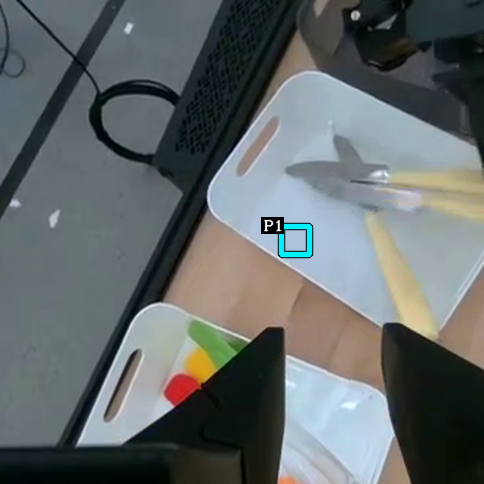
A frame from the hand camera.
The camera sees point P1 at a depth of 41.8 cm.
